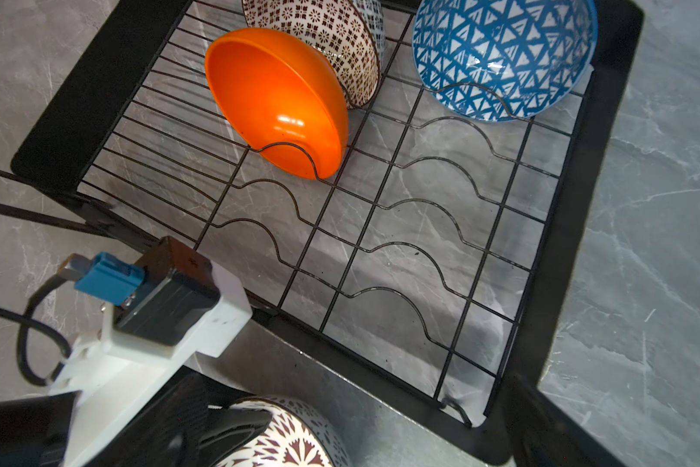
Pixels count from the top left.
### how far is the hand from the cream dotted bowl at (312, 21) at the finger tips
23.3 centimeters.

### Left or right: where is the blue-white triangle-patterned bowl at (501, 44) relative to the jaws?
Right.

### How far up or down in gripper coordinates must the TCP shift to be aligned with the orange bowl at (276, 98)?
6.6 centimeters up.

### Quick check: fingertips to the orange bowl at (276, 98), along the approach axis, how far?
18.9 centimeters.

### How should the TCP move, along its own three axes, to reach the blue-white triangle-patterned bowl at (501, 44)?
12.1 centimeters to the right / 10.3 centimeters up / 21.2 centimeters forward.

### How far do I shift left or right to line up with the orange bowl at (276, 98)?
6.2 centimeters to the left.

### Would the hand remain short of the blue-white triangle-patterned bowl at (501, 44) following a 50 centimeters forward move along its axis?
Nope.

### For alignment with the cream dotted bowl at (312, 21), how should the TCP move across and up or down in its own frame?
3.1 centimeters to the left / 11.6 centimeters up.

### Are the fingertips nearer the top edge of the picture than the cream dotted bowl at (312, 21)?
Nope.

